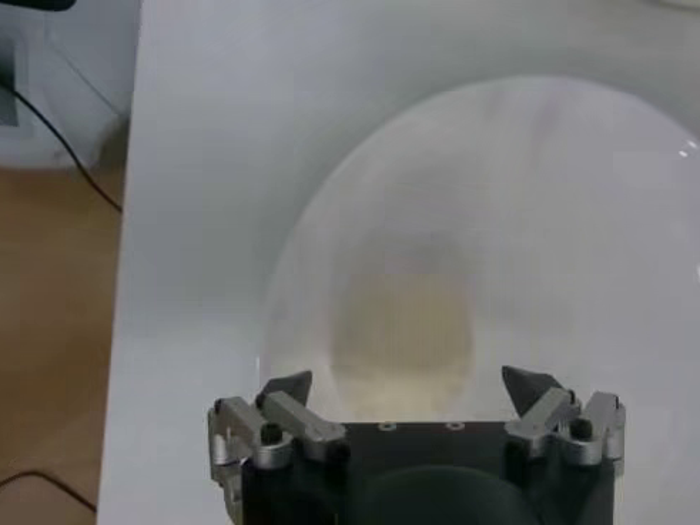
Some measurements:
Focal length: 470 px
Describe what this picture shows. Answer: A black and silver gripper is held over a large, round, glossy white object on a white table, with a brown floor and dark cables visible to the left.
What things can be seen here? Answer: Gripper, round white object, white table, brown floor, dark cables
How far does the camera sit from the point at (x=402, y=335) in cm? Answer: ~26.0 cm.
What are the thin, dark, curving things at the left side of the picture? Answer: They look like cables.
